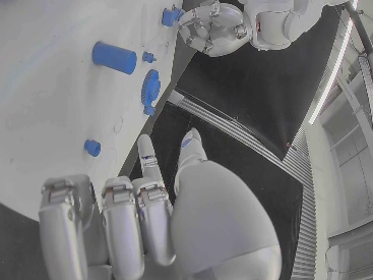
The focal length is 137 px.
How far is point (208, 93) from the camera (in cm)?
107.5
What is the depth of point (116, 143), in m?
0.209
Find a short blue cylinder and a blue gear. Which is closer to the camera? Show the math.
Short blue cylinder: pixel (115, 56), depth: about 8.9 cm
Blue gear: pixel (151, 91), depth: about 24.6 cm
Compare the depths: 8.9 < 24.6
Answer: short blue cylinder
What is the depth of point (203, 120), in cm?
100.8
